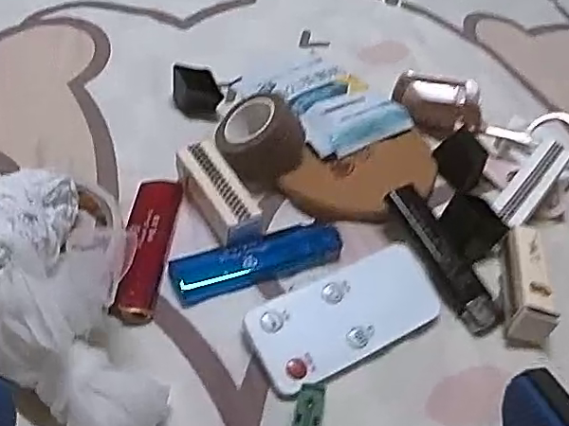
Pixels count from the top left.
Which way must the remote control located at [309, 335] move to reach the small box located at [525, 271], left or right?
(A) left
(B) right

B

I need to know whether the remote control located at [309, 335] is narrow enough for fingers that open to 2 cm. Is it?
(A) No
(B) Yes

A

Which way does the small box located at [525, 271] have to go in the picture to reach the remote control located at [309, 335]? Up or down?
(A) down
(B) up

A

